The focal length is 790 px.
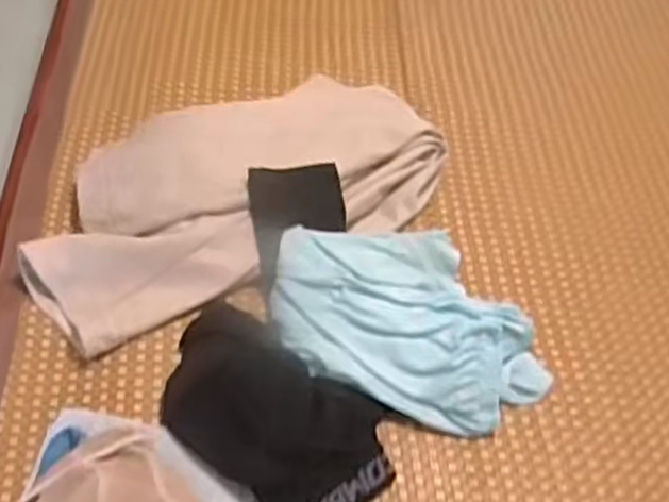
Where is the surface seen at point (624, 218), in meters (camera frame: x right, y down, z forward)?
(0.392, -0.044, 1.086)

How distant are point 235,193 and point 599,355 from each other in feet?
1.536

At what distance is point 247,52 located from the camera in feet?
4.056

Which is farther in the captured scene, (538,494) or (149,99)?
(149,99)

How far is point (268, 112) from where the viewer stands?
3.449 feet

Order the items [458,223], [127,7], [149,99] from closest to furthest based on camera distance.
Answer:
[458,223], [149,99], [127,7]

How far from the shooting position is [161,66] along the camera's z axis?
1.197m

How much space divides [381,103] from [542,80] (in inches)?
12.77

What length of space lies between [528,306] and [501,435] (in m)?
0.184

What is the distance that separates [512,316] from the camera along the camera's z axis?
0.892 metres

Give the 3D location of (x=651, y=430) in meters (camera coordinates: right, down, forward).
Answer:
(0.345, 0.195, 0.876)

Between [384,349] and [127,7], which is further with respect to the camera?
[127,7]

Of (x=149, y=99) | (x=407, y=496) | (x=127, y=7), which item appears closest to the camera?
(x=407, y=496)

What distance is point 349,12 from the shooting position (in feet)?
4.343

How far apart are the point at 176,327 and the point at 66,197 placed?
27.9 centimetres

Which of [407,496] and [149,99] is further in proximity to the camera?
[149,99]

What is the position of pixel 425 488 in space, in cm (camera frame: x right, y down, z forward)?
(9.2, 24.0, 80.2)

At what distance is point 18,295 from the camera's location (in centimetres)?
92.5

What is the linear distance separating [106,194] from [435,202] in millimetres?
423

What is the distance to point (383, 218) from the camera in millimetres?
1005

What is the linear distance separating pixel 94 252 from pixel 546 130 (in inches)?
26.95

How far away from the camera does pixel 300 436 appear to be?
0.722 m

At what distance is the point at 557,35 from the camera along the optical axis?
134.4 cm
